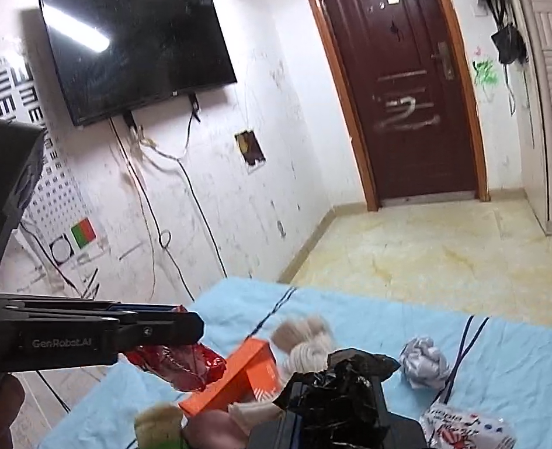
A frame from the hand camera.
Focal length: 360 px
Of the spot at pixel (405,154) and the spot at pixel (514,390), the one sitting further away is the spot at pixel (405,154).
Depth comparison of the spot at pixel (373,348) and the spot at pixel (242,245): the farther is the spot at pixel (242,245).
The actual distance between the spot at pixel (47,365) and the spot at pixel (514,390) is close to 26.1 cm.
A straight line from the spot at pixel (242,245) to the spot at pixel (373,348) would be 145.3 cm long.
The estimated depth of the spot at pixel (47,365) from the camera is 10.5 cm.
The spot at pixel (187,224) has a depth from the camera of 140.9 cm.
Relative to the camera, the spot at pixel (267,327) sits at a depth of 34.9 cm.
